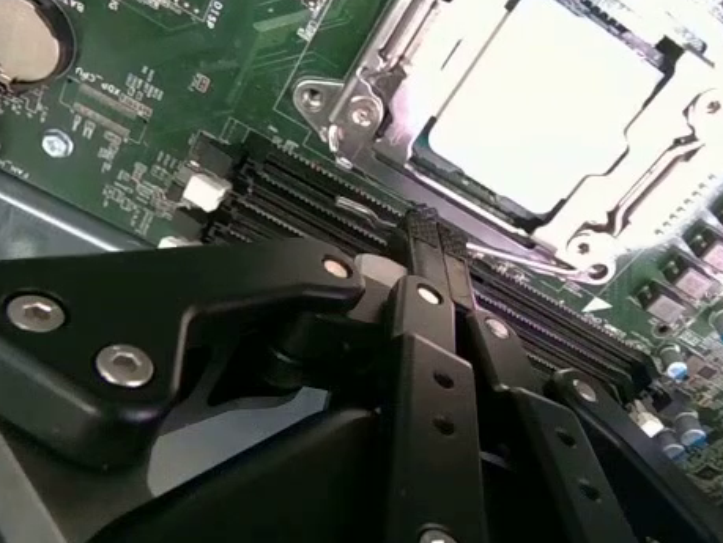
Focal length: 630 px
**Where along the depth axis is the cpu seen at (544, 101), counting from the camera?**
14.7 cm from the camera.

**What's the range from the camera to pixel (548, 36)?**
Roughly 13.9 cm.

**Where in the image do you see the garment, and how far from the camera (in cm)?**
This photo doesn't show any garment.

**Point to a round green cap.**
There isn't a round green cap in this view.

